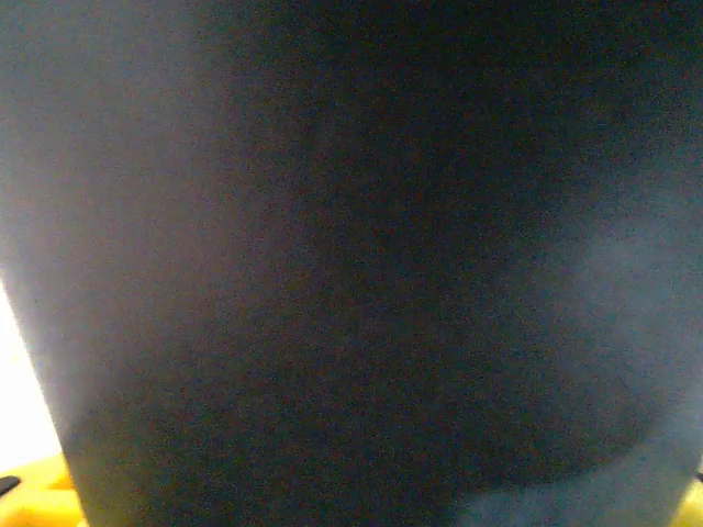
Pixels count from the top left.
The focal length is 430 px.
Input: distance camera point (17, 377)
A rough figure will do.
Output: About 48 centimeters from the camera.
